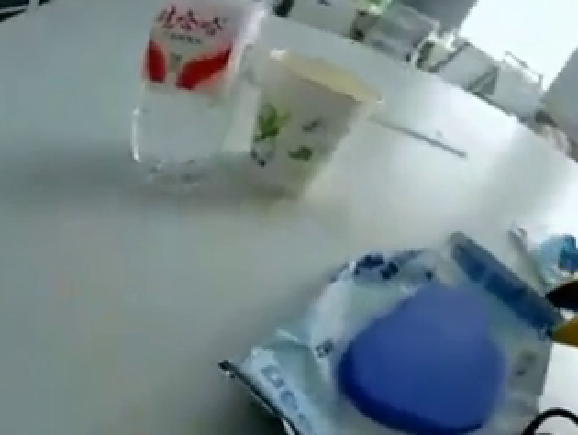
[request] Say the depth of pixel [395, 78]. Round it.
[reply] 73 cm
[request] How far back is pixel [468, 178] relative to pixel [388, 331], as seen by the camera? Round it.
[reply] 25 cm
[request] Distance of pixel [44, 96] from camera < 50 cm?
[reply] yes
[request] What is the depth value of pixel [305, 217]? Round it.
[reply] 25 cm
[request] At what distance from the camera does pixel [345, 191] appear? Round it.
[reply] 29 cm
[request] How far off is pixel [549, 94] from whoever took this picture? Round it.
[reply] 247 cm
